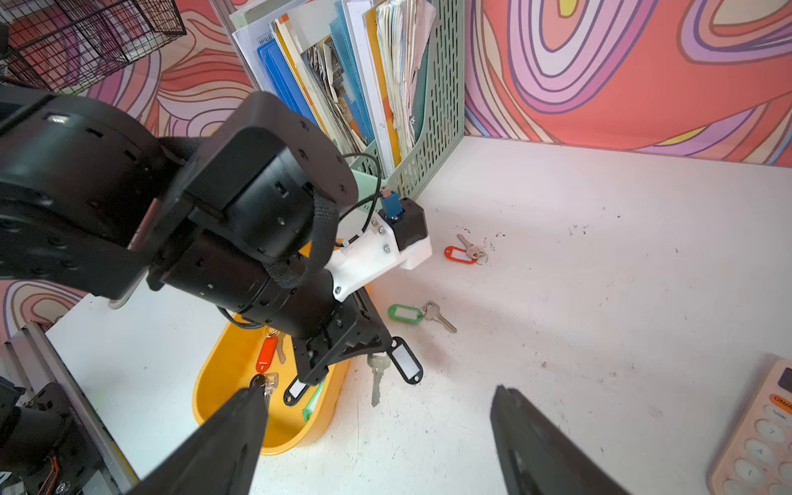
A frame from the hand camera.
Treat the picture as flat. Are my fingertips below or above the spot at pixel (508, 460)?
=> Above.
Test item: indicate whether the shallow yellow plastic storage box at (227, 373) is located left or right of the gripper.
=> Left.
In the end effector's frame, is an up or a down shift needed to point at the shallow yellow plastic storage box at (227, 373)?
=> Down.
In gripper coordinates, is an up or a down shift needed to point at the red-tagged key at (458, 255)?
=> Down.
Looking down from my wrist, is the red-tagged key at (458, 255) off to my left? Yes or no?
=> No.
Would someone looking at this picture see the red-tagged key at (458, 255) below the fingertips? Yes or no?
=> No.
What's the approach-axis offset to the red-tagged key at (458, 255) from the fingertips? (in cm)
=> 30.7 centimeters.
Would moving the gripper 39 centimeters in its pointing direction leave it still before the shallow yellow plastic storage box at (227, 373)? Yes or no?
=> No.
